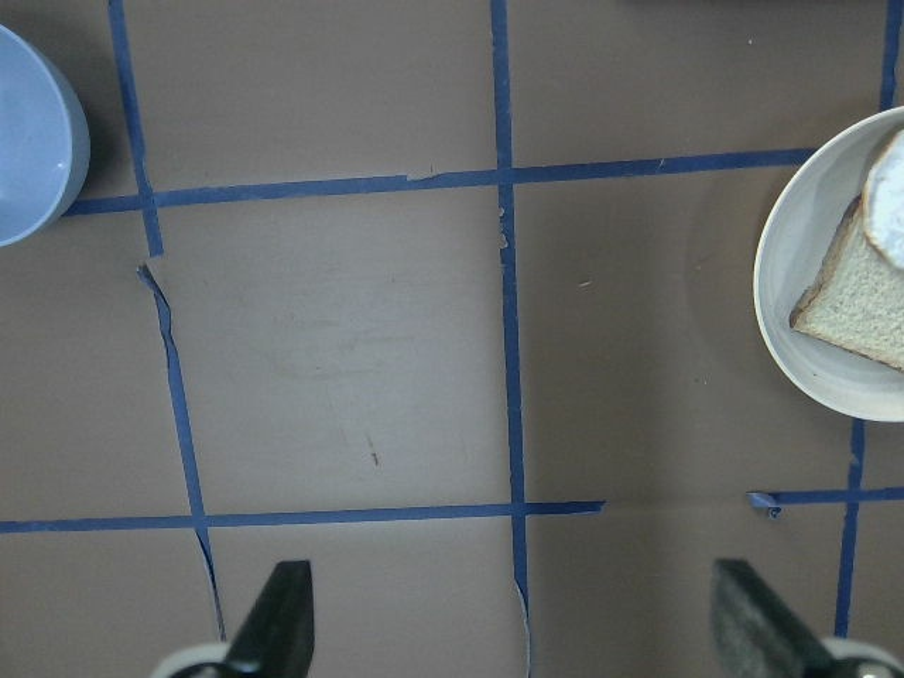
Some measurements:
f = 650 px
In this image, which way should the gripper move vertically to get closer to the bread at pixel column 852, row 310? Answer up or down. -> up
In which horizontal direction in the image should the gripper be moved to increase its clearance from the plate at pixel column 852, row 384? -> left
Tell me: right or left, which direction moves the gripper away from the bread at pixel column 852, row 310? -> left
